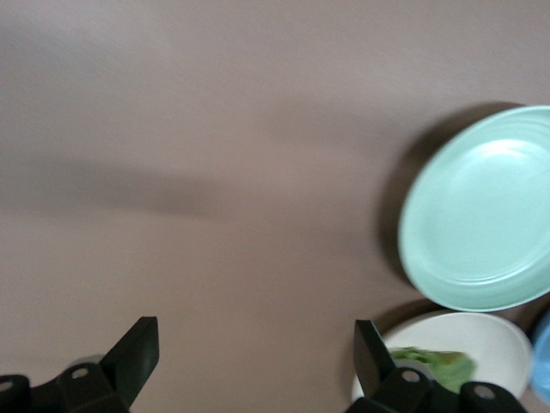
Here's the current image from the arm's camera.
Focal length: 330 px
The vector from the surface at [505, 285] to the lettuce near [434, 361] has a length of 12 cm.
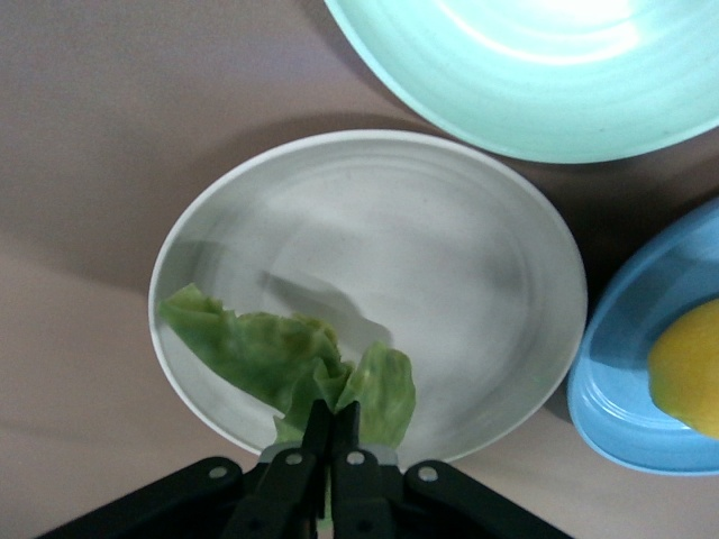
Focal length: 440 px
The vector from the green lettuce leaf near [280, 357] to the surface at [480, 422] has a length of 12 cm.
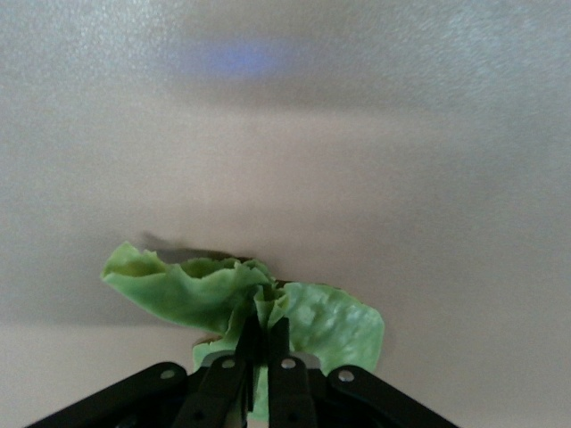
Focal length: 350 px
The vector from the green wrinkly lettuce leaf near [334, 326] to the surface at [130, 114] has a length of 12 cm.
